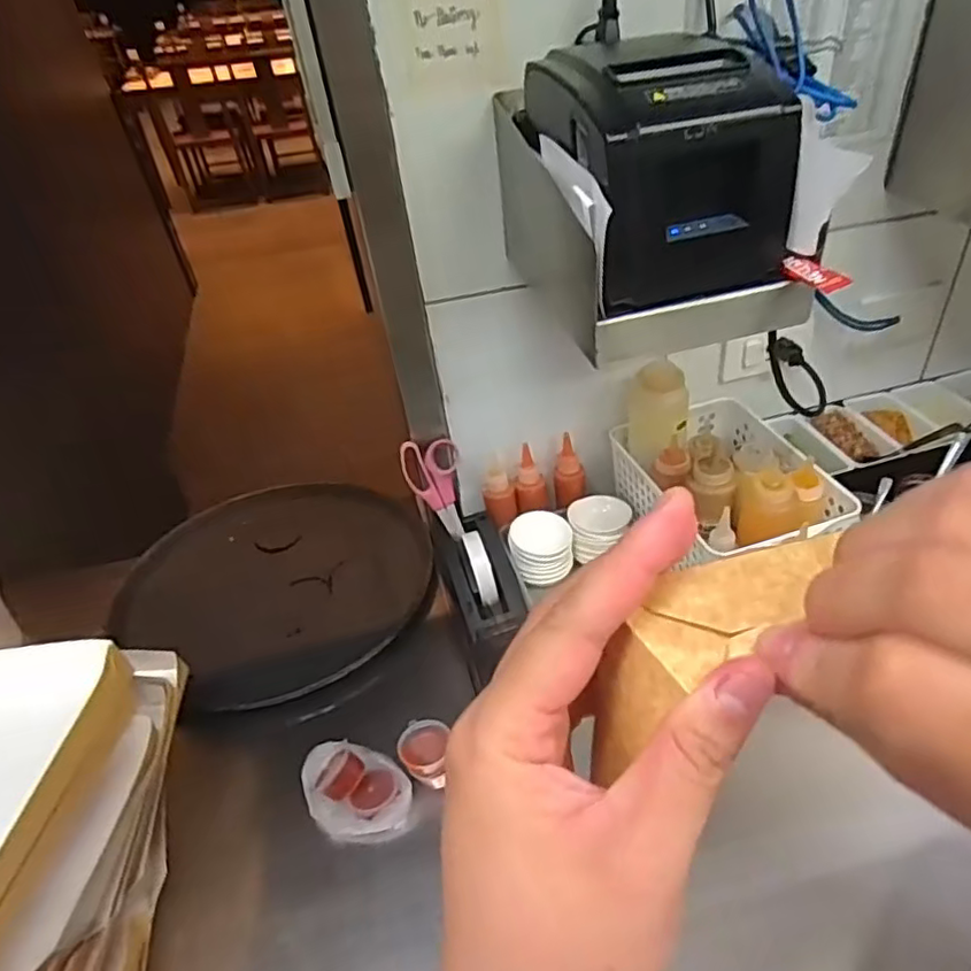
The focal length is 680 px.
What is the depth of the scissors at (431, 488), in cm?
78.8
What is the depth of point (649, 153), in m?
0.441
